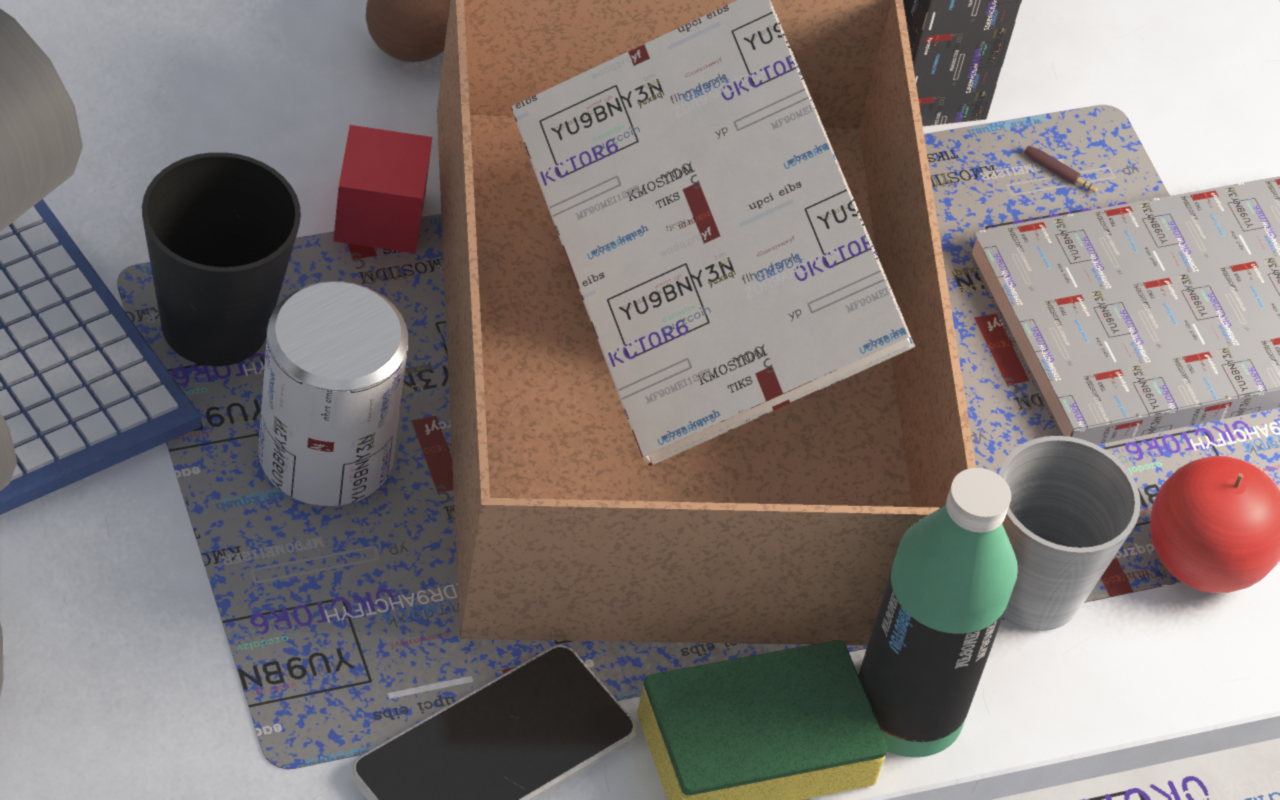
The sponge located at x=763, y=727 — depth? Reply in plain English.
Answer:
Somewhere near 1.86m.
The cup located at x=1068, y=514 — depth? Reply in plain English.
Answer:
Somewhere near 1.96m.
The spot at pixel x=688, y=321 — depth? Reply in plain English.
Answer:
Somewhere near 1.91m.
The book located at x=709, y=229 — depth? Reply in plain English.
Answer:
Somewhere near 1.92m.
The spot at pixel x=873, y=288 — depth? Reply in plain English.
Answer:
Somewhere near 1.88m.
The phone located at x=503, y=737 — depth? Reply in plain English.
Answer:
Somewhere near 1.86m.
